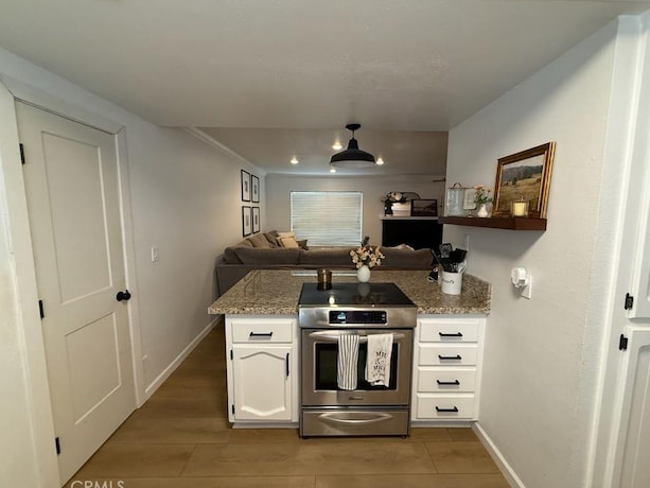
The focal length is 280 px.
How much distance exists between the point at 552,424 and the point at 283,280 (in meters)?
1.90

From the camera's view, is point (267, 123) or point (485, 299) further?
point (267, 123)

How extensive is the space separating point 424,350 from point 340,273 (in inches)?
44.4

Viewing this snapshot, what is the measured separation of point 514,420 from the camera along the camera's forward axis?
1.50 m

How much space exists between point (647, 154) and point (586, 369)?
2.80 ft

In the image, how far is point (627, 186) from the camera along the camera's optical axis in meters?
1.00

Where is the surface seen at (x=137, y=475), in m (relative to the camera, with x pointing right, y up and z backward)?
(-1.05, -1.30, -1.59)

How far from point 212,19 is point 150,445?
2339 millimetres

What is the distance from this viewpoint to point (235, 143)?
3.65 meters

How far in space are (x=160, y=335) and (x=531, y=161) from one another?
292 cm

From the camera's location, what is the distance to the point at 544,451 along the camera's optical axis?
1293 millimetres

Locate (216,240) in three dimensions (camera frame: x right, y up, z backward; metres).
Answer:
(-1.43, 0.05, -3.69)

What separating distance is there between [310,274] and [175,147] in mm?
1746

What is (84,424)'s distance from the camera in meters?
1.64

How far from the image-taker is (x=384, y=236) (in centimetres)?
661

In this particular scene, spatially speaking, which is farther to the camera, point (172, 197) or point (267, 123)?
point (172, 197)

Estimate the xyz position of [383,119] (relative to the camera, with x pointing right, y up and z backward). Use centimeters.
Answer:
(44, 94, -207)

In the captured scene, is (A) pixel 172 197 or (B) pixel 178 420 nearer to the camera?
(B) pixel 178 420

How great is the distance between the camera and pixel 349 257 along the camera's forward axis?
3.72m

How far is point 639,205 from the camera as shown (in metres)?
1.00

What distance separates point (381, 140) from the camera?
3.48 meters

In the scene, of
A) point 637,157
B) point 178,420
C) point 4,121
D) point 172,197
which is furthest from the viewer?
point 172,197

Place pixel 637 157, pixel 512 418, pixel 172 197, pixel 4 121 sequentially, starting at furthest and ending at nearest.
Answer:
pixel 172 197
pixel 512 418
pixel 4 121
pixel 637 157
